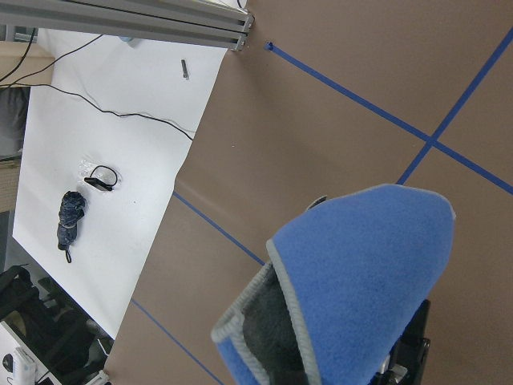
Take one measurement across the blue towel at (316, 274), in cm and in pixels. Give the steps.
Actual size ≈ 8.1 cm
Edges: (267, 243), (403, 330)
Size in pixels = √((403 - 267)² + (330 - 243)²) = 161 px
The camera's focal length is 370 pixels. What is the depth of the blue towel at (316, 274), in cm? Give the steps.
Distance from the camera = focal length × actual size / size in pixels = 370 × 8.1 / 161 = 18.6 cm
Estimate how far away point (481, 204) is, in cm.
57.4
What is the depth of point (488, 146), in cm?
54.9
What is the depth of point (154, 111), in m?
0.979
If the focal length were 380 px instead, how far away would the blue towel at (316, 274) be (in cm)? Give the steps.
Distance from the camera = focal length × actual size / size in pixels = 380 × 8.1 / 161 = 19.1 cm
